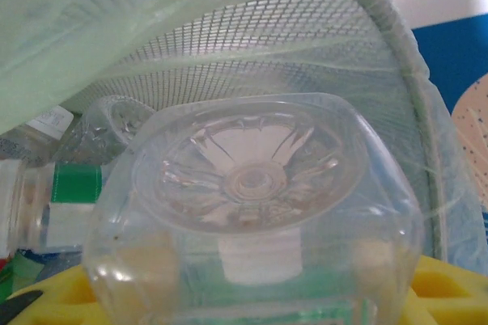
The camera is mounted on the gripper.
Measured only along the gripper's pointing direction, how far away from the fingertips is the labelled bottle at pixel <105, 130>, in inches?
About 4.2 in.
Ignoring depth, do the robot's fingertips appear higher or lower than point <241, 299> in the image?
Higher.
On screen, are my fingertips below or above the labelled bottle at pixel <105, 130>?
Below.
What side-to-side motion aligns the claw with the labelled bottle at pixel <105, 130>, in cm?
9.7 cm to the left.
